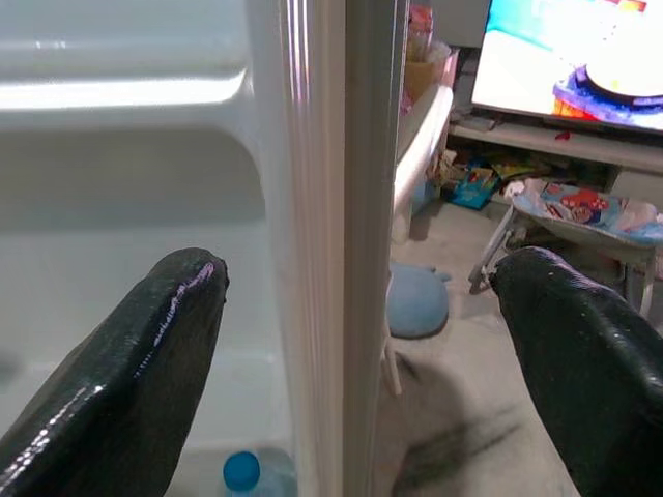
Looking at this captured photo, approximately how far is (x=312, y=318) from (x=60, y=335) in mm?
203

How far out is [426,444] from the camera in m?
0.933

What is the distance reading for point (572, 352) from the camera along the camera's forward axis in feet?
0.238

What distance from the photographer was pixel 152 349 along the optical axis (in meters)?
0.063

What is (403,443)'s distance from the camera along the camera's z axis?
935mm

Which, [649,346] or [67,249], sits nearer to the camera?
[649,346]

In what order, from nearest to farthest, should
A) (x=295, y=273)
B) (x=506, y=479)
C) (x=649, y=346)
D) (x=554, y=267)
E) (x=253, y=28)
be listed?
(x=649, y=346) < (x=554, y=267) < (x=253, y=28) < (x=295, y=273) < (x=506, y=479)

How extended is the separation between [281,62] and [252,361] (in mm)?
216

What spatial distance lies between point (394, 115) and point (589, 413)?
17.2 cm

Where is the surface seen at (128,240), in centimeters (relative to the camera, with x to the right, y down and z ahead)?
(-11.7, -0.4, 23.9)

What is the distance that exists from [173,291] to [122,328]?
0.012 meters

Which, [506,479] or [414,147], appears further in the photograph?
[506,479]

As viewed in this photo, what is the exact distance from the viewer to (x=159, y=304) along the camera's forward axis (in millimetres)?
70

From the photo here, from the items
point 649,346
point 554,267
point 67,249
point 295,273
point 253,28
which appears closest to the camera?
point 649,346

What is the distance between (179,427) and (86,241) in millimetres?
205

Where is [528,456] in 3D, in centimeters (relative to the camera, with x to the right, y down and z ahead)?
(44.2, 46.6, 91.6)

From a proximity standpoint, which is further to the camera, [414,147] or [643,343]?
[414,147]

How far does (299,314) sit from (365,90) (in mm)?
107

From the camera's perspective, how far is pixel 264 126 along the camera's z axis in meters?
0.128

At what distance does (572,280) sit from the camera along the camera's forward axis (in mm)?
79

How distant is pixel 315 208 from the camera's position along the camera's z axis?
162 mm

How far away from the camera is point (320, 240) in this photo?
0.571 feet

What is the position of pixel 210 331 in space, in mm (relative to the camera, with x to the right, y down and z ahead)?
(-26, 18, 90)
